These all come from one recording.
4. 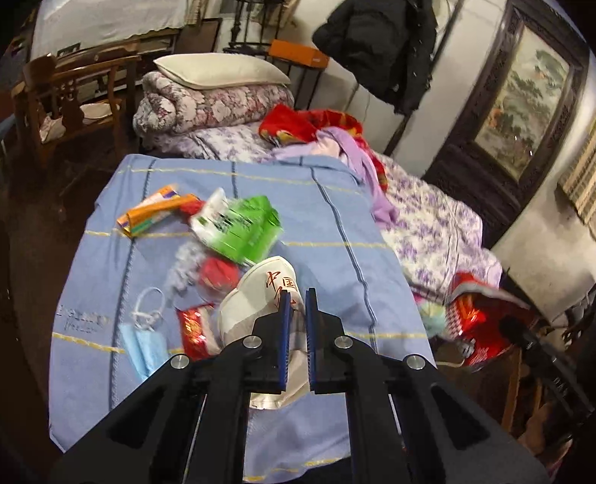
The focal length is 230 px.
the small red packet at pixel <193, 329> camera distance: 19.4cm
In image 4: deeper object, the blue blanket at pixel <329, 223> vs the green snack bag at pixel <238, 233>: the blue blanket
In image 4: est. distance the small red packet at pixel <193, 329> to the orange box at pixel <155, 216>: 16.3cm
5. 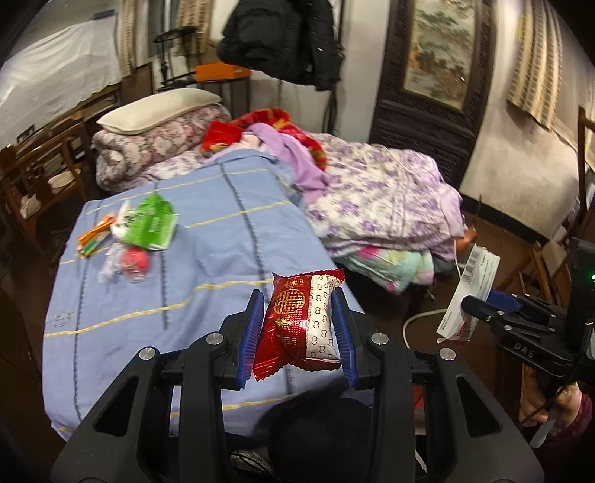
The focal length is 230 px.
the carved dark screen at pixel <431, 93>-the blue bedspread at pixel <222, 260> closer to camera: the blue bedspread
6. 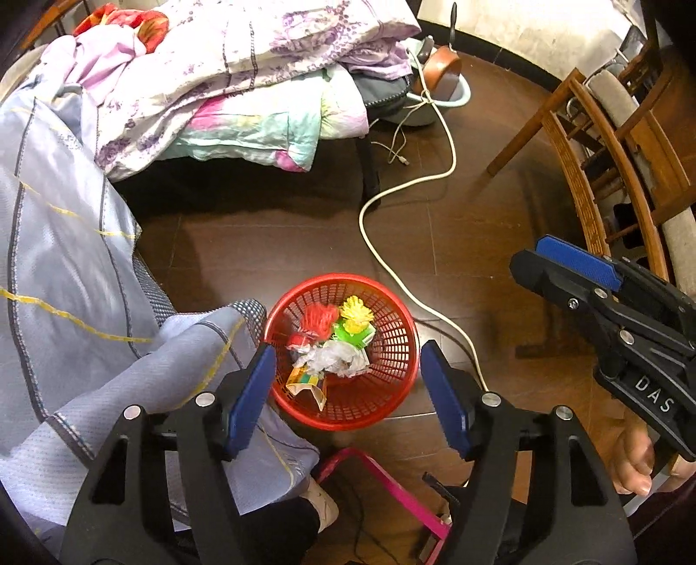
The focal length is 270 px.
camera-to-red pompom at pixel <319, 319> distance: 39.8cm
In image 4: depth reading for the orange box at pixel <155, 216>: 26.5cm
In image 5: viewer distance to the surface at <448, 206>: 52.0cm
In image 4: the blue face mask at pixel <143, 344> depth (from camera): 15.7cm
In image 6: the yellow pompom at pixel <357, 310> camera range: 39.2cm
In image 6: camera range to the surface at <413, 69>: 49.0cm
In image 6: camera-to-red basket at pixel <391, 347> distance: 39.2cm
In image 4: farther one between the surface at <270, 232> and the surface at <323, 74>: the surface at <323, 74>
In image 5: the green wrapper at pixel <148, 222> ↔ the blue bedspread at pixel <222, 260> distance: 13.1cm
